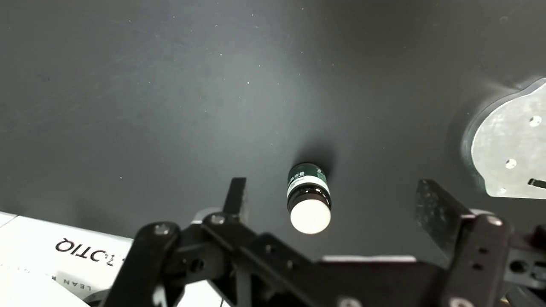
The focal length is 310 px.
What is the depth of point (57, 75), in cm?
48.6
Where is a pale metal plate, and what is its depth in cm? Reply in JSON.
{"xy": [512, 146], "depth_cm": 47.7}
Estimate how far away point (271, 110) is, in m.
0.492
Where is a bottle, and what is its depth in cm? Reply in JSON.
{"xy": [309, 187], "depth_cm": 44.3}
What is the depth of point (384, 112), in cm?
48.5
